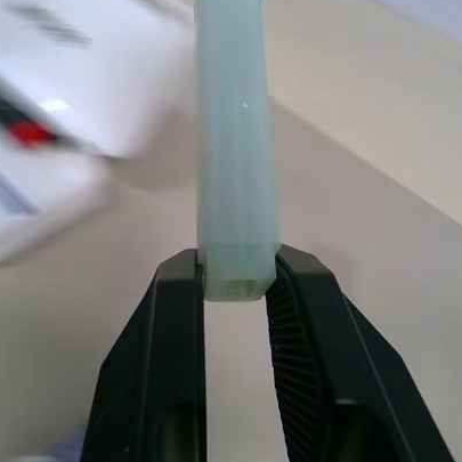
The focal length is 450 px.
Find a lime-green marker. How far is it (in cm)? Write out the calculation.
Pixel: (238, 232)
Endpoints: (199, 125), (269, 125)
Span in pixels = 269 − 199 = 70 px
Real span ≈ 1.5 cm
Depth = focal length × real span ÷ span in pixels = 450 × 1.5 ÷ 70 = 9.6 cm
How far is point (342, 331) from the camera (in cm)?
6.6
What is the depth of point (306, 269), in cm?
7.9
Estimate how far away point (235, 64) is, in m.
0.10
